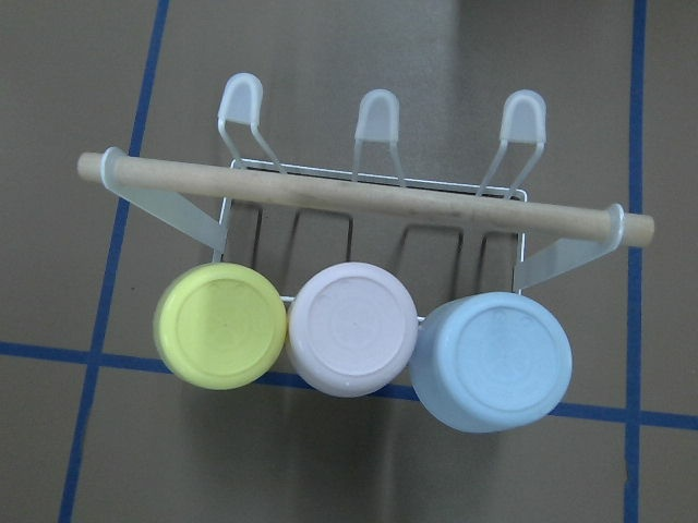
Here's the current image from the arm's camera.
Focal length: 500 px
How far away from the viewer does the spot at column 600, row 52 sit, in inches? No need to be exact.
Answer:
16 inches
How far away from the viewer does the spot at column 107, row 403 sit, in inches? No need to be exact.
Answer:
15 inches
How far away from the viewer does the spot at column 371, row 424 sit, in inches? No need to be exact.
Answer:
14 inches
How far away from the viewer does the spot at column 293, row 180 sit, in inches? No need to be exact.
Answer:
9 inches
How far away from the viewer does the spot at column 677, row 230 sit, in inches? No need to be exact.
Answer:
15 inches
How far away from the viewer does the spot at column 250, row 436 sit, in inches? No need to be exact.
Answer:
15 inches
